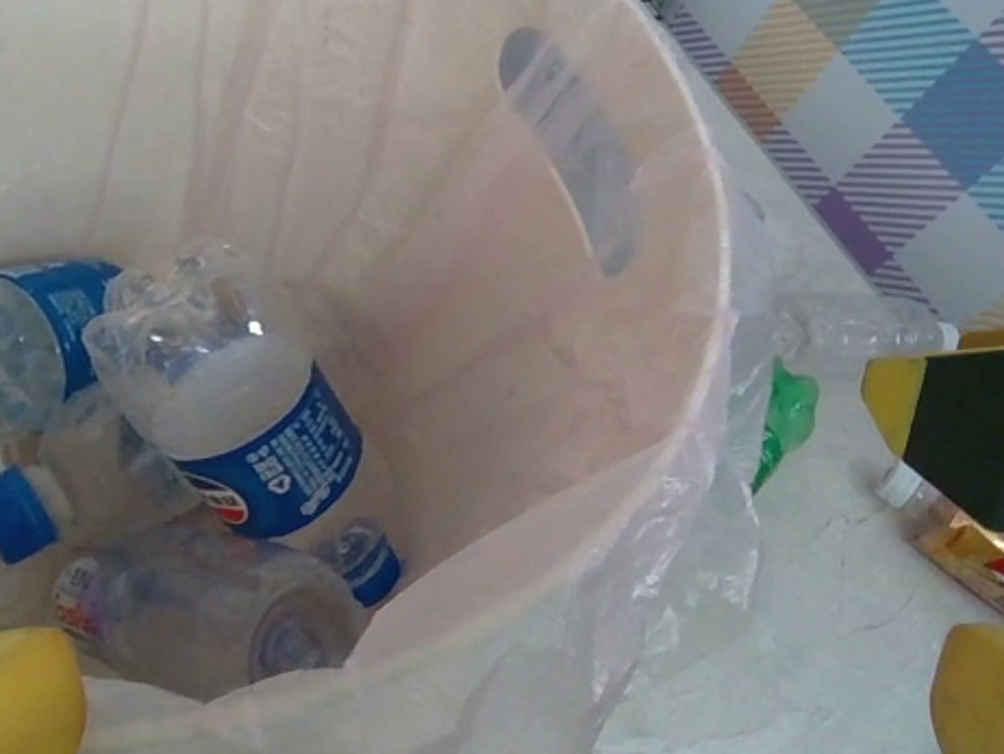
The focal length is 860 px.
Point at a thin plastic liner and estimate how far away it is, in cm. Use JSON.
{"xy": [316, 46], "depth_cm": 29.8}
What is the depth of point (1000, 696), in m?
0.081
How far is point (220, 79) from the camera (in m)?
0.313
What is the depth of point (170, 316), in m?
0.246
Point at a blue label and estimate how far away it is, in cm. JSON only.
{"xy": [272, 485], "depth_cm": 26.9}
